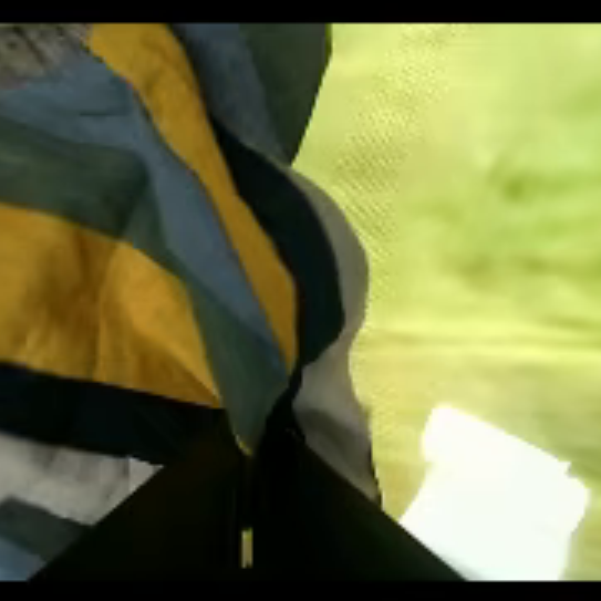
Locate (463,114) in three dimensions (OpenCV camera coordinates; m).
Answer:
(0.044, -0.050, 0.214)

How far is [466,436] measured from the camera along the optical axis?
22.5 centimetres

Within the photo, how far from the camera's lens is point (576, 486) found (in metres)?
0.214

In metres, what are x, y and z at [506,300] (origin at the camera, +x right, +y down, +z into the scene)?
(0.057, 0.000, 0.217)

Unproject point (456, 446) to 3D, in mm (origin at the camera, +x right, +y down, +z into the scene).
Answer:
(46, 43, 227)

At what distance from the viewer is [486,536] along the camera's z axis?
8.96 inches

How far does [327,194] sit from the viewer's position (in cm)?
23.3

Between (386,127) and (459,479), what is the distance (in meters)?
0.105

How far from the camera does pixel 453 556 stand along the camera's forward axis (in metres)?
0.234

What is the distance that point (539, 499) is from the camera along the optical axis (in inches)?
8.63

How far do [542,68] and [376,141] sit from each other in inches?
1.84

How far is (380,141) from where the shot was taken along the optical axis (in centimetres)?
22.4

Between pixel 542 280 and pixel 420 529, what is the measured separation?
85 mm

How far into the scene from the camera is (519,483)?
22.1cm

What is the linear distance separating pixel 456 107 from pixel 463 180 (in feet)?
0.064

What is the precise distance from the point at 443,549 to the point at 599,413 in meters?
0.064

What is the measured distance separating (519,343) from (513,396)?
1.5 centimetres

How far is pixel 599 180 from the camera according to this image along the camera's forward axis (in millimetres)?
204
